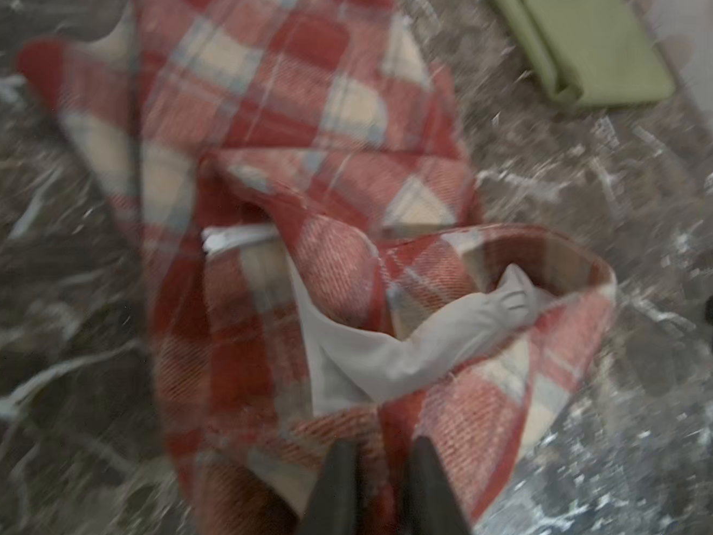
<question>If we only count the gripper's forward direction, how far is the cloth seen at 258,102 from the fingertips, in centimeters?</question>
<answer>18.2 cm</answer>
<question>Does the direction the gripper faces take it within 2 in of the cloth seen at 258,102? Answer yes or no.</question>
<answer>no</answer>
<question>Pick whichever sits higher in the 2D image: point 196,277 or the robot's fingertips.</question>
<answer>point 196,277</answer>
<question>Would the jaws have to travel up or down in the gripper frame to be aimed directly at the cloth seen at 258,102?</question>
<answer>up</answer>
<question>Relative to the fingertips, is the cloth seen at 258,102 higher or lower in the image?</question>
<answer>higher</answer>
